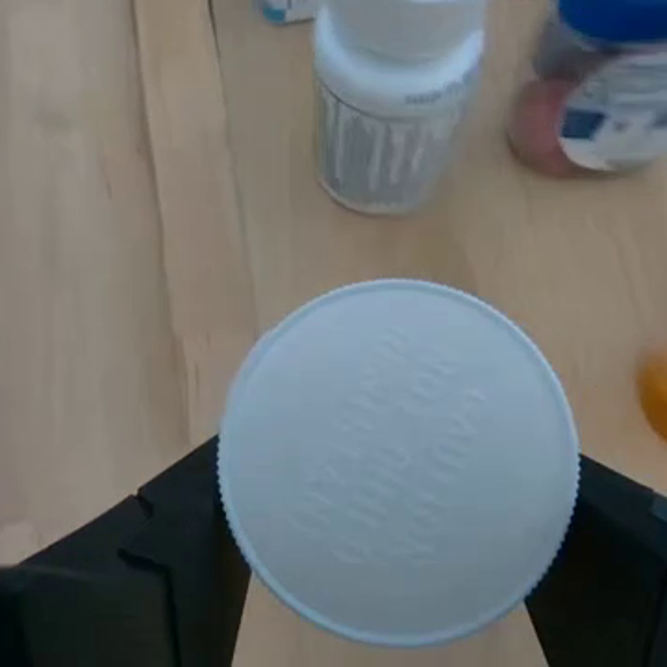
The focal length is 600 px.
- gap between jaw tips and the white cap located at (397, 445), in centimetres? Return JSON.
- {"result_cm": 3.5}
